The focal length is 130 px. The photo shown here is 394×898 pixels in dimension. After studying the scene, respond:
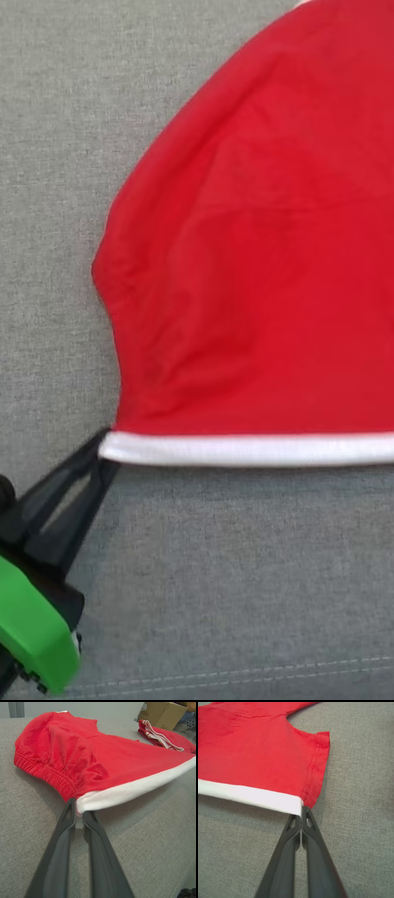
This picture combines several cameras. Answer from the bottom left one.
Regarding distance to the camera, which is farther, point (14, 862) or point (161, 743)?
point (161, 743)

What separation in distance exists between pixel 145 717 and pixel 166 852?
1.275 m

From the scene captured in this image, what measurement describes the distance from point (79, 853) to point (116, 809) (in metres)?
0.084

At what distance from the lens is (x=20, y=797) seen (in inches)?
5.81

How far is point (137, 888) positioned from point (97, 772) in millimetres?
135

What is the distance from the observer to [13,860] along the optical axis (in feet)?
0.366

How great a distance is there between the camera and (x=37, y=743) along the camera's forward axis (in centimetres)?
17.7

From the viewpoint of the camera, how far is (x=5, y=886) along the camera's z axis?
0.100 m

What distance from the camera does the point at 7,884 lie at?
10.1 centimetres

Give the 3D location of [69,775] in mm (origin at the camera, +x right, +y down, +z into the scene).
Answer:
(-34, -30, 156)

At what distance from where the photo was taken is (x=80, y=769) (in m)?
0.154

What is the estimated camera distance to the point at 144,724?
40.8 cm

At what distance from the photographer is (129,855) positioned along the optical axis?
16.8 centimetres

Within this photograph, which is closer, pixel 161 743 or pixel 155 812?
pixel 155 812

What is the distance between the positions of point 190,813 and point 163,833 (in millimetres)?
98

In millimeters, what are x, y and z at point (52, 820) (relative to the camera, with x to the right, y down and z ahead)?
(-52, 24, 148)

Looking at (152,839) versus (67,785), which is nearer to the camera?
(67,785)

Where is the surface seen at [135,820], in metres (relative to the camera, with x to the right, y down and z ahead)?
(0.052, 0.030, 0.200)

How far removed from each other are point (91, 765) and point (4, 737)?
18.3cm

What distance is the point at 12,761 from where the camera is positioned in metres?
0.176

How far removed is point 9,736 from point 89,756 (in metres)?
0.175

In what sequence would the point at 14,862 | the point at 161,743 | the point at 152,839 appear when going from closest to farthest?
the point at 14,862 → the point at 152,839 → the point at 161,743

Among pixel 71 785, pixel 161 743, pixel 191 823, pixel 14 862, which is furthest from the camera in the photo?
pixel 161 743
